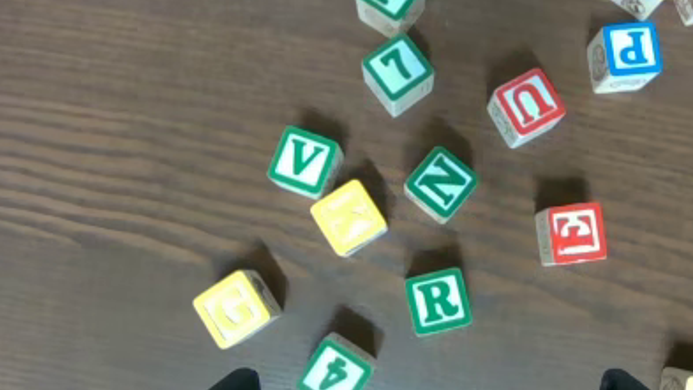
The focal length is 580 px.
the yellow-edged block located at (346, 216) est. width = 1.2 inches
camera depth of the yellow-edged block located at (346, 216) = 11.8 inches
